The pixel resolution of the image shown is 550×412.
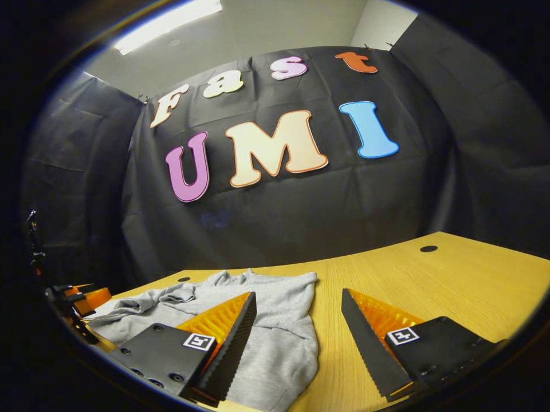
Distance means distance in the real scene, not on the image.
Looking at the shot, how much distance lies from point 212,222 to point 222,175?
0.22 meters

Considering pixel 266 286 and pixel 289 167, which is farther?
pixel 289 167

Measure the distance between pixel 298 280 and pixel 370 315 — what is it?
0.35m

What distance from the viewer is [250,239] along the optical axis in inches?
26.79

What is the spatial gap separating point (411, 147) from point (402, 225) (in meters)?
0.35

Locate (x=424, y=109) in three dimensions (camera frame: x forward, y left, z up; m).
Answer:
(0.498, -0.639, 0.506)

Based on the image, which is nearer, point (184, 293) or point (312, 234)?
point (184, 293)

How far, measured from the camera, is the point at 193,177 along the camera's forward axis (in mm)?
739

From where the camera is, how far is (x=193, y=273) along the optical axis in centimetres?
70.3

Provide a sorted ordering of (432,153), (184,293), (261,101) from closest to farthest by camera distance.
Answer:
(184,293), (432,153), (261,101)

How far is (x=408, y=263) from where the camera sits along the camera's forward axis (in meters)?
0.37

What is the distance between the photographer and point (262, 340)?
0.19 m

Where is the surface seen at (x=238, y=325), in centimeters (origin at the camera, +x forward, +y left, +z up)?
(8.7, 2.5, -8.0)

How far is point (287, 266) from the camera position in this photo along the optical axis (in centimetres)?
62.6

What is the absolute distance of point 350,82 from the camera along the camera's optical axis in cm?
59.3

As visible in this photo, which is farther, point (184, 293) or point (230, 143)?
point (230, 143)

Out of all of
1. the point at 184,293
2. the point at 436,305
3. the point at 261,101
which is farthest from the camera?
the point at 261,101

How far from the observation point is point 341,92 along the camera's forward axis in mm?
605

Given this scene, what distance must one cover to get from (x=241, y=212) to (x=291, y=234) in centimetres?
20.9

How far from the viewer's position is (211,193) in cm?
71.3

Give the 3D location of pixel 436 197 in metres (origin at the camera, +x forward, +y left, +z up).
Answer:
(0.509, -0.618, 0.046)

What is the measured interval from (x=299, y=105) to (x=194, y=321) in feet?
2.62

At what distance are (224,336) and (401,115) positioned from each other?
0.87 metres
